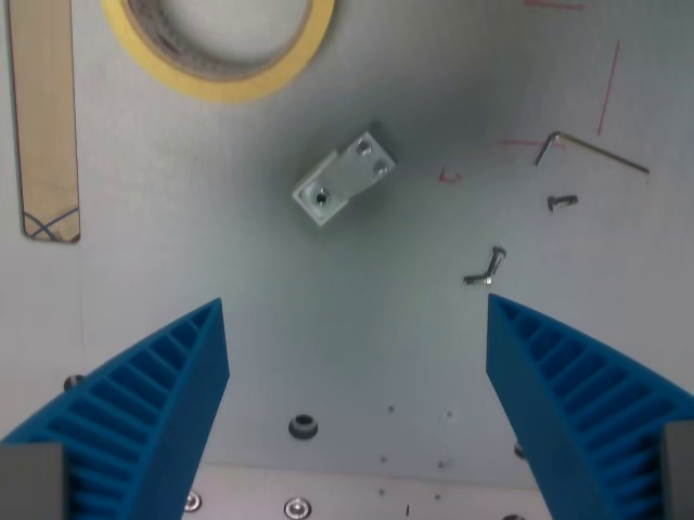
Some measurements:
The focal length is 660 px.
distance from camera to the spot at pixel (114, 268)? Maybe 36.6 cm.
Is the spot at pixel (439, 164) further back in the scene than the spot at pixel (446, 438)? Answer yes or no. no
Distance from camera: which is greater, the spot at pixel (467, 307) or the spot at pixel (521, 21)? The spot at pixel (467, 307), by depth.
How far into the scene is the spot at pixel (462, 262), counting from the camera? Close to 36.8 cm.
